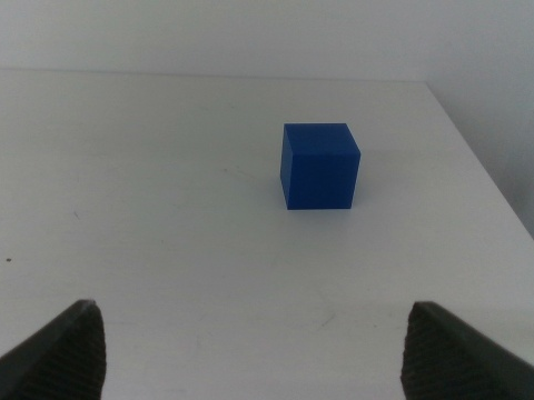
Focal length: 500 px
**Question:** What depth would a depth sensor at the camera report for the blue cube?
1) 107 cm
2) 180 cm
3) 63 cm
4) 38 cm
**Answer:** 4)

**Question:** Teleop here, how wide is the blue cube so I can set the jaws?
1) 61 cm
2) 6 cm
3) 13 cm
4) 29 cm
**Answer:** 2)

